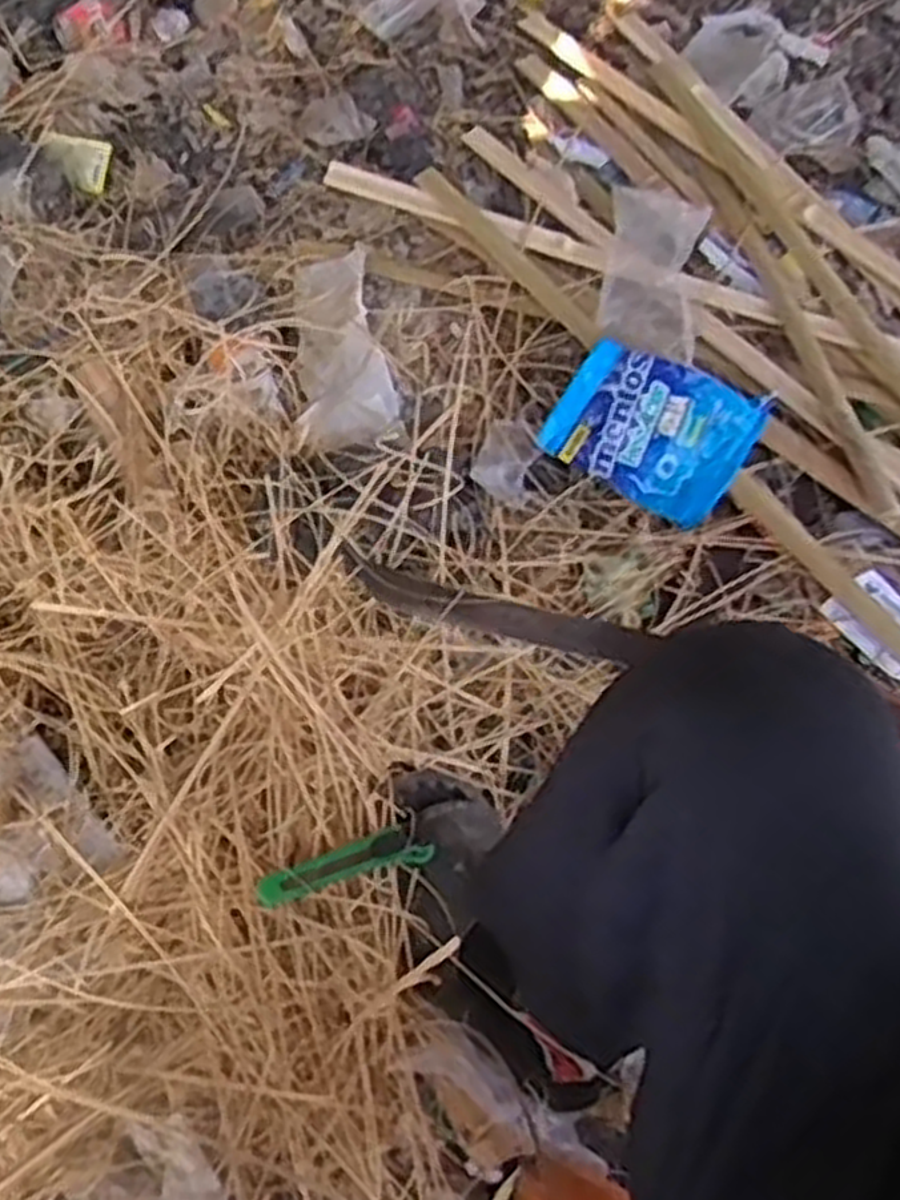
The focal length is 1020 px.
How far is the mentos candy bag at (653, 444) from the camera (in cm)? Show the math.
Endpoints: (571, 378), (738, 473)
Real span ≈ 19.8 cm
Apparent span = √((738 - 571)² + (473 - 378)²) = 192 px
Depth = focal length × real span / apparent span = 1020 × 19.8 / 192 = 105.2 cm
